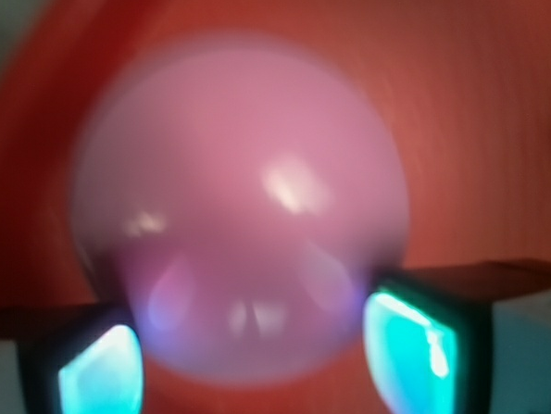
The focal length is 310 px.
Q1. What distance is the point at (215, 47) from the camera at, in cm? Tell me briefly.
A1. Depth: 8.3 cm.

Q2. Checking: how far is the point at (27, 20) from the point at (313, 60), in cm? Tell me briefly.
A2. Around 8.2 cm, point to point.

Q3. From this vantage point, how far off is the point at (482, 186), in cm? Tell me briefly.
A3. Depth: 10.2 cm.

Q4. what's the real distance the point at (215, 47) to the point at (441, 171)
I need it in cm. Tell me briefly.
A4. I get 7.9 cm.

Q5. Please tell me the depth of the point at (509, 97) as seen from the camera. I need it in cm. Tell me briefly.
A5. Approximately 10.2 cm.

